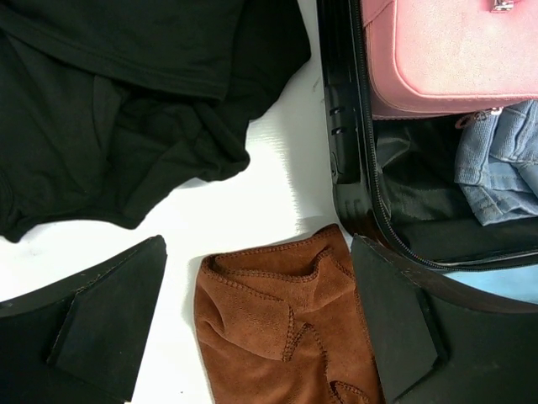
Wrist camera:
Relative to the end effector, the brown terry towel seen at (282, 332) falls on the right.
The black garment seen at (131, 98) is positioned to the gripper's left.
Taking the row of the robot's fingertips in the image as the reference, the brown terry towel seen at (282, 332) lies below it.
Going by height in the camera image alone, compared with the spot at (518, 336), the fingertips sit higher.
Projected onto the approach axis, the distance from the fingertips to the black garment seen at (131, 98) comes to 17.6 centimetres.
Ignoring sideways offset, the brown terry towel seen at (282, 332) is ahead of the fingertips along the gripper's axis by 1.0 centimetres.
